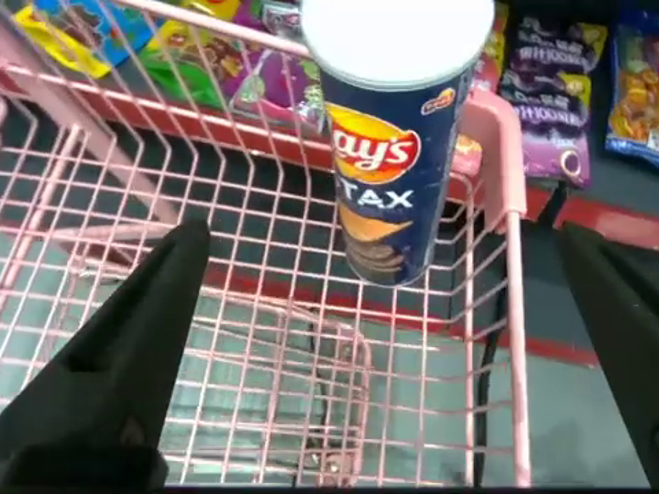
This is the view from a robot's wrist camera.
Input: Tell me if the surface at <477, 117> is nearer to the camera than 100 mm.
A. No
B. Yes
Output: A.
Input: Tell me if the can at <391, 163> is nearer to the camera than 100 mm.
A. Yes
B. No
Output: B.
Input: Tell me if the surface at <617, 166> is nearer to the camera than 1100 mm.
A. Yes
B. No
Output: A.
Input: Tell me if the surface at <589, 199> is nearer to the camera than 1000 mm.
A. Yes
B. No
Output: A.
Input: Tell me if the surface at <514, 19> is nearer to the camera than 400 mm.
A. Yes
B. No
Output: B.
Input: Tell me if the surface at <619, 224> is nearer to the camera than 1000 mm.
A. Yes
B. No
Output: A.
